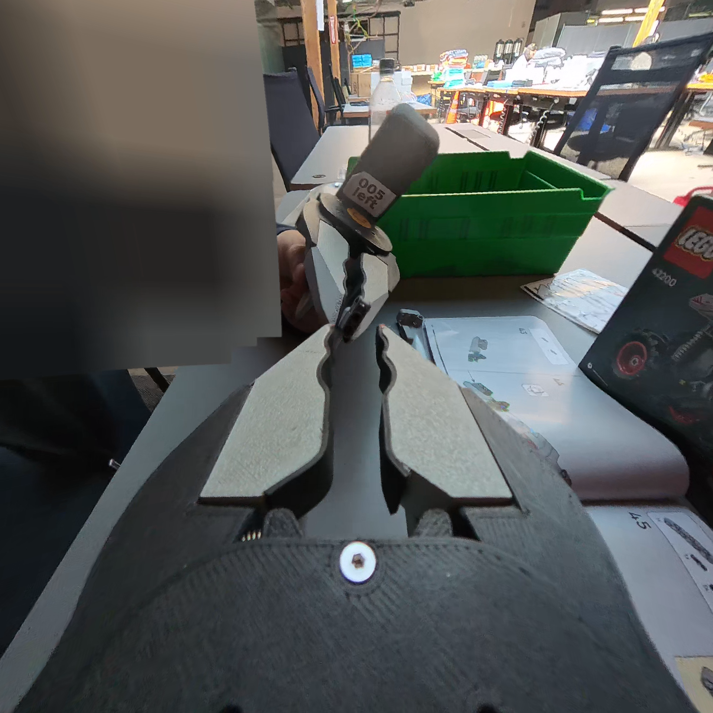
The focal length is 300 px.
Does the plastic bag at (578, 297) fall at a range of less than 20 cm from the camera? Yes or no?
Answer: No
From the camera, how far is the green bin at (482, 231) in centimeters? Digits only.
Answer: 34.1
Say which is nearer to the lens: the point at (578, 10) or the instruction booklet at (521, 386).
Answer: instruction booklet at (521, 386)
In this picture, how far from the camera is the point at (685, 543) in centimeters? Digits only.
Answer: 15.9
